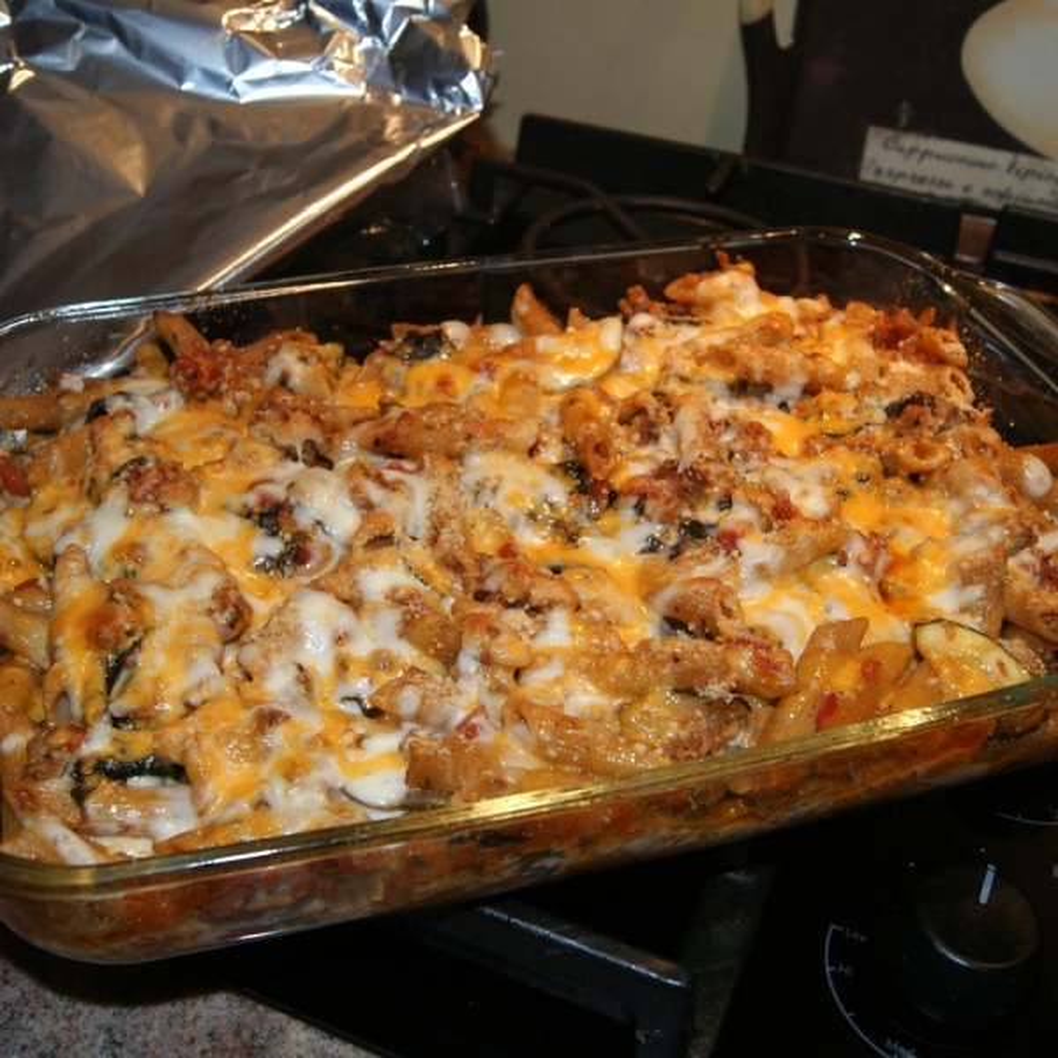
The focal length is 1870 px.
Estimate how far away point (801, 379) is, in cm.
73.9
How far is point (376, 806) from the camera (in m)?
0.576
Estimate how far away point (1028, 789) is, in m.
0.639
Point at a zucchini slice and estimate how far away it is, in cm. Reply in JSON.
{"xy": [967, 658], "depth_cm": 62.6}
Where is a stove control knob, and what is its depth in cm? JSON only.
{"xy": [963, 947], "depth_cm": 56.2}
